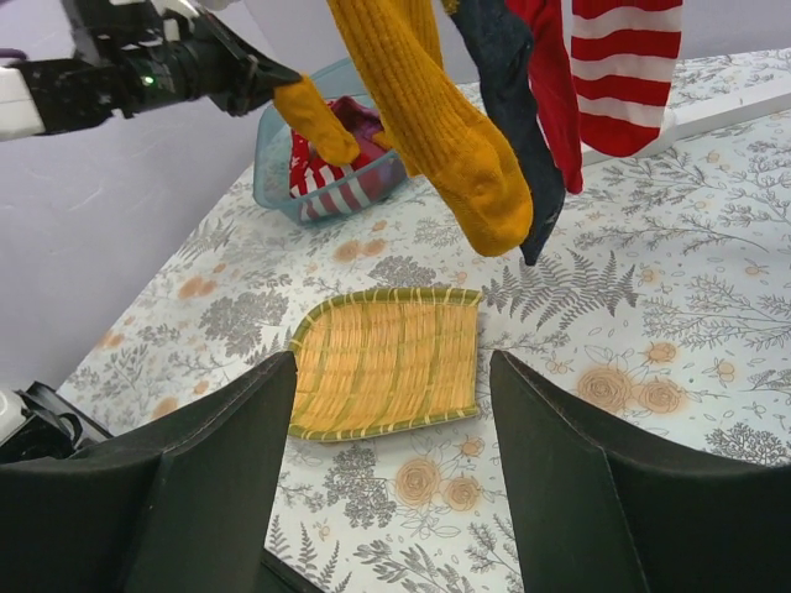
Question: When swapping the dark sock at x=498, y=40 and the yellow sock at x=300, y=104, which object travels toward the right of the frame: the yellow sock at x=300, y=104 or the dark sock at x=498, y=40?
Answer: the yellow sock

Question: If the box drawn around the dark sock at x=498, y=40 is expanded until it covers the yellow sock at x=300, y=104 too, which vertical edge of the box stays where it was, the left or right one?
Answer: right

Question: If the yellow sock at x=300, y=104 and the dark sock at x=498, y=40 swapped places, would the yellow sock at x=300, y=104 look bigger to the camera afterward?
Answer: yes

